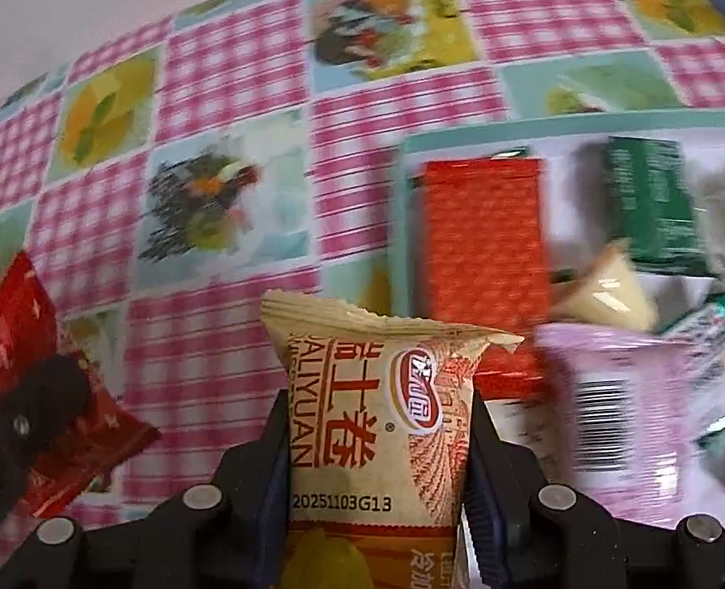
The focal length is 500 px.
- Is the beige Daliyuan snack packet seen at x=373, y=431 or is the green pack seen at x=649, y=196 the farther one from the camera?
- The green pack.
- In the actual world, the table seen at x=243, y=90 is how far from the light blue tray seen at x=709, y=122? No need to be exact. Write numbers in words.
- Thirty-one centimetres.
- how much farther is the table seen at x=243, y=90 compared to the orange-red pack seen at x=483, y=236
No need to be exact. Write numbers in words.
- Twelve centimetres.
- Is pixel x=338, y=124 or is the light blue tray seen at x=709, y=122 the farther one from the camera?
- Pixel x=338, y=124.
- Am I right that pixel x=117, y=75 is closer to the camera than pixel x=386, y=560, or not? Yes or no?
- No.
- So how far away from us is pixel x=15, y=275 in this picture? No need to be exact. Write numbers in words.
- Fourteen centimetres.
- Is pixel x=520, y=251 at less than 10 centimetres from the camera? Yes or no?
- No.
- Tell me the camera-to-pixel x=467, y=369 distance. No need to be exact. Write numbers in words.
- Eleven centimetres.
